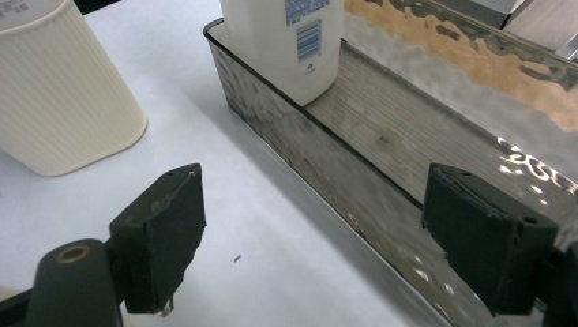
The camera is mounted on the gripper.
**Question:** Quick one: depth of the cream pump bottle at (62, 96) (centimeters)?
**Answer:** 19.6 centimeters

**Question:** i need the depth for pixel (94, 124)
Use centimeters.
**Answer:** 22.4 centimeters

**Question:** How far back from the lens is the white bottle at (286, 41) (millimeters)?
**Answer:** 202 millimeters

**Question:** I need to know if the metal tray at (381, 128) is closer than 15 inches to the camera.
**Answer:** yep

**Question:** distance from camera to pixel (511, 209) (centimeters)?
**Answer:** 6.7 centimeters

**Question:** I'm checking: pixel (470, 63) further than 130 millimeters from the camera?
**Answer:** yep

